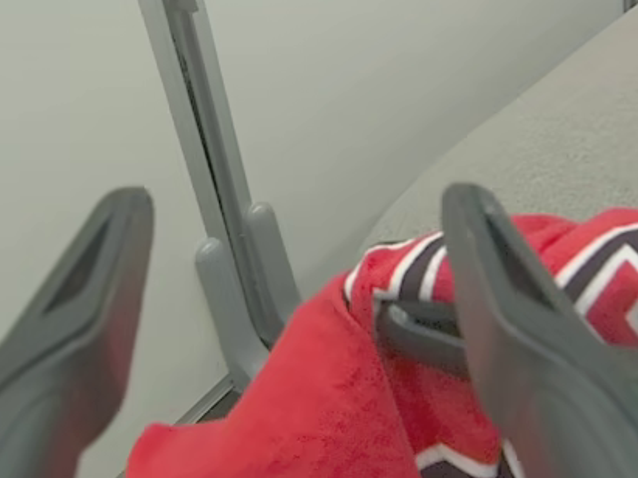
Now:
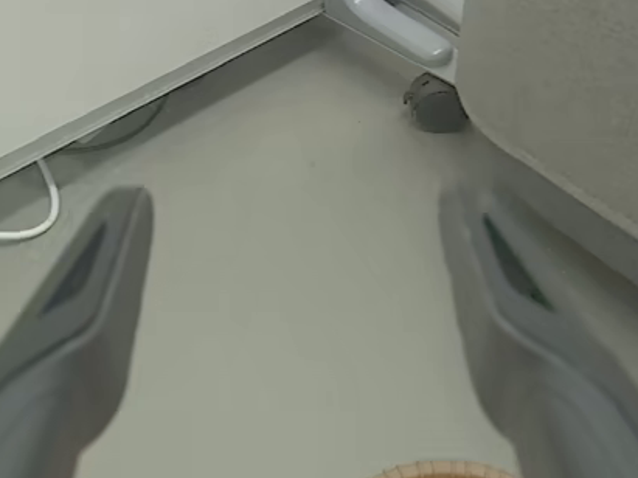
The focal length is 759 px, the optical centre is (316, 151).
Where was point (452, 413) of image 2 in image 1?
out of view
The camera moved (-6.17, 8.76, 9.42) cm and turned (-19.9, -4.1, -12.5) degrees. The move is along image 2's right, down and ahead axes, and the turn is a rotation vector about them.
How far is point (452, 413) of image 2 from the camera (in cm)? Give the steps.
Match in image 1: out of view, so can't triangulate
Depth ≈ 52.8 cm
